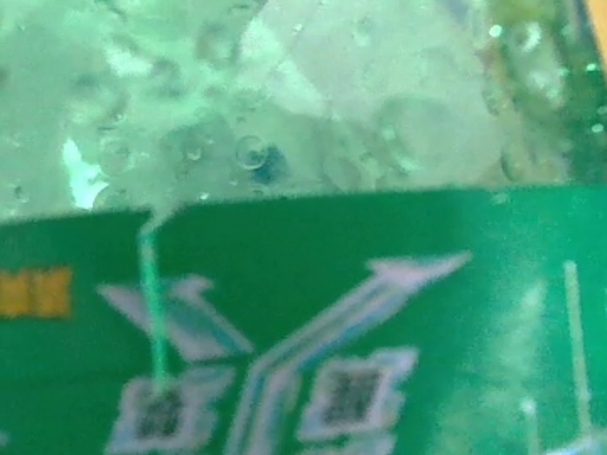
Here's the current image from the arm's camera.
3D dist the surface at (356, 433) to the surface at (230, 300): 1.3 cm.
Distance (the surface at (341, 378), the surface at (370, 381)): 0.2 cm.
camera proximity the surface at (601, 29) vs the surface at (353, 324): The surface at (353, 324).
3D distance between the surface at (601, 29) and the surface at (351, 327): 12.1 cm.
